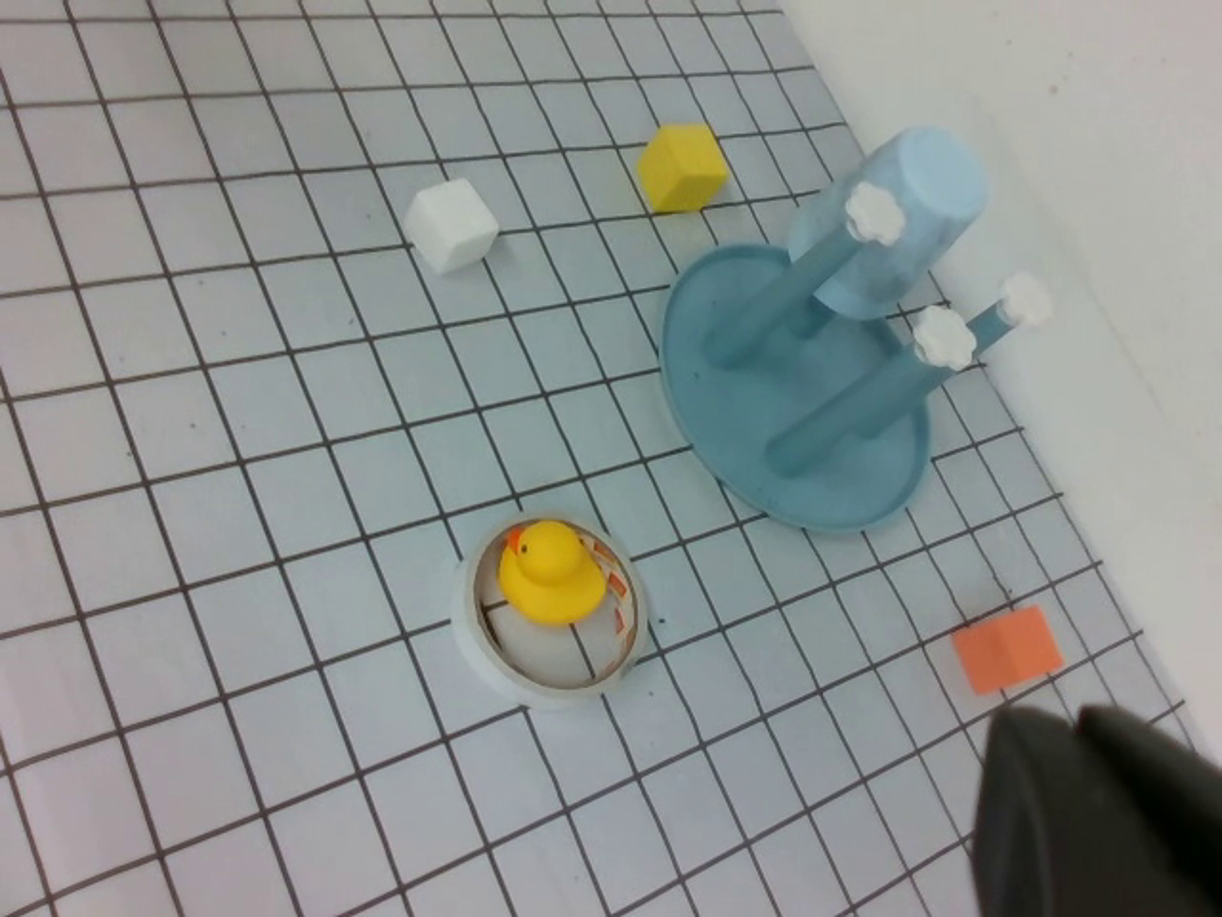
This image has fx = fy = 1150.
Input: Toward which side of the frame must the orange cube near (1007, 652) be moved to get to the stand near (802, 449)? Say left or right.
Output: left
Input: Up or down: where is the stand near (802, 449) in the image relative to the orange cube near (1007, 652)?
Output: up
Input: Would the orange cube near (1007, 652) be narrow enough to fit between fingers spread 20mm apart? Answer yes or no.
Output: no
